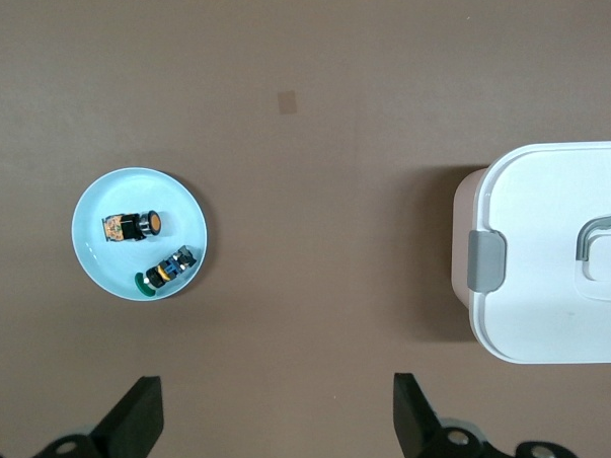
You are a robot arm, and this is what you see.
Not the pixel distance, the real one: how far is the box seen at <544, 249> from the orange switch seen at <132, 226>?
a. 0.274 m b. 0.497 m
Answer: b
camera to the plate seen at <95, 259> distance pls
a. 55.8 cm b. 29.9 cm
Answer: a
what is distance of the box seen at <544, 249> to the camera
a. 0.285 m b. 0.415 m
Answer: b
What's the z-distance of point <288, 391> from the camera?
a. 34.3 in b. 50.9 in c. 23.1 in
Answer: c
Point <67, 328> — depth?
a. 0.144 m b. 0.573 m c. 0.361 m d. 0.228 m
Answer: b
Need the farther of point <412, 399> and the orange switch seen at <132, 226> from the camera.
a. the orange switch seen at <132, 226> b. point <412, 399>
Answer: a
